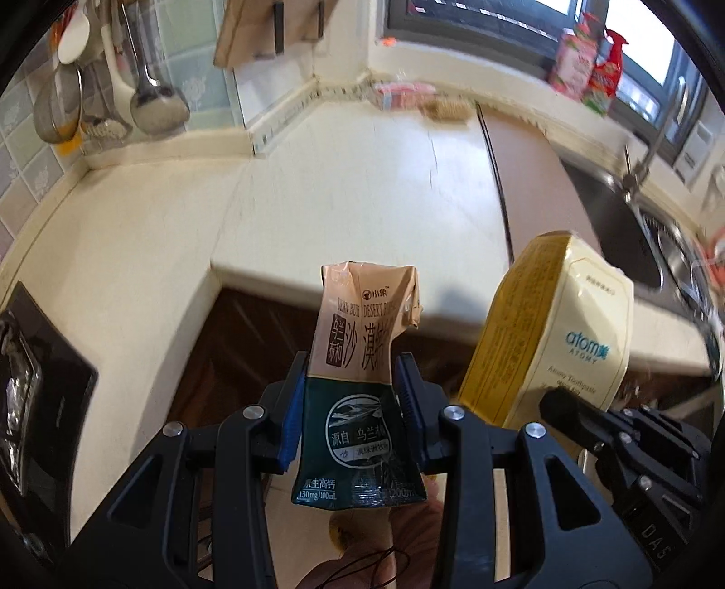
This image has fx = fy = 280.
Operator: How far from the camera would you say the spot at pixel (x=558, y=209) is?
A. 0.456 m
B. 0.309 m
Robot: B
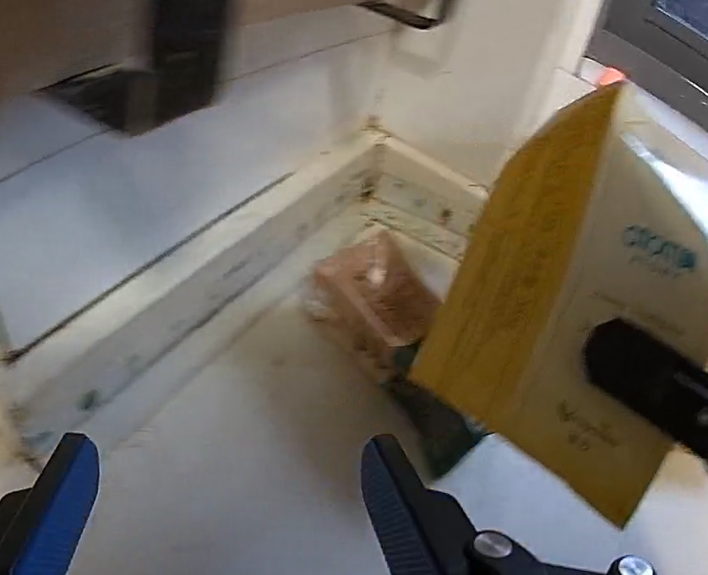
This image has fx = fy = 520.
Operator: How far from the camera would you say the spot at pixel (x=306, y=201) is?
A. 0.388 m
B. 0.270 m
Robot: B
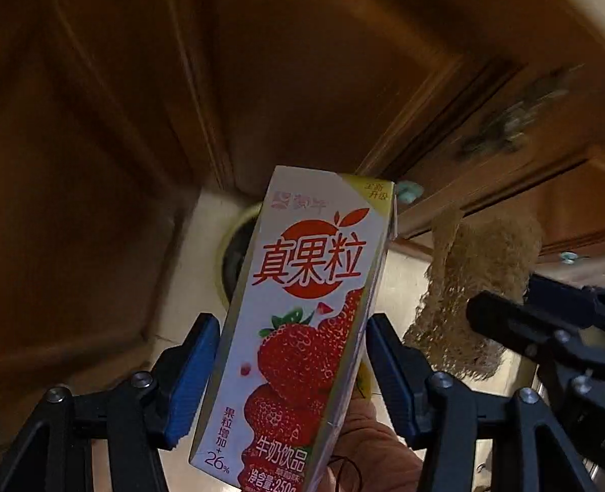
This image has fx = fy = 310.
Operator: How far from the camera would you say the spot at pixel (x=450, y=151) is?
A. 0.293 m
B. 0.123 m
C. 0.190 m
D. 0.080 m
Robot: A
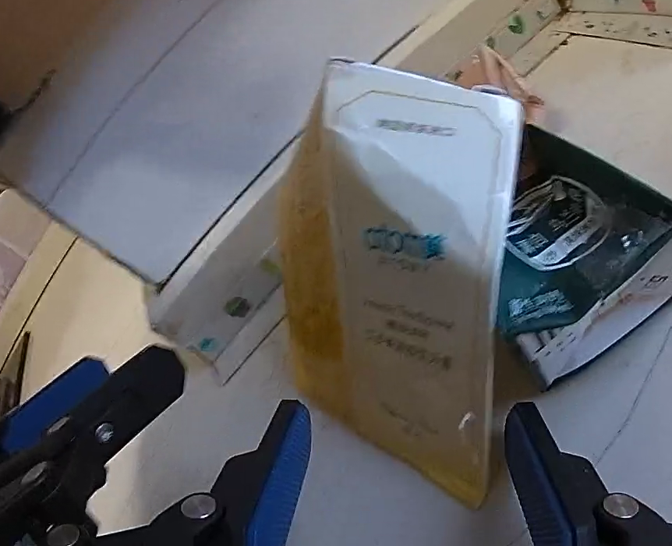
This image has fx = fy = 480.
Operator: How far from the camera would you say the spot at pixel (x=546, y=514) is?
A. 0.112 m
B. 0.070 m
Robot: B
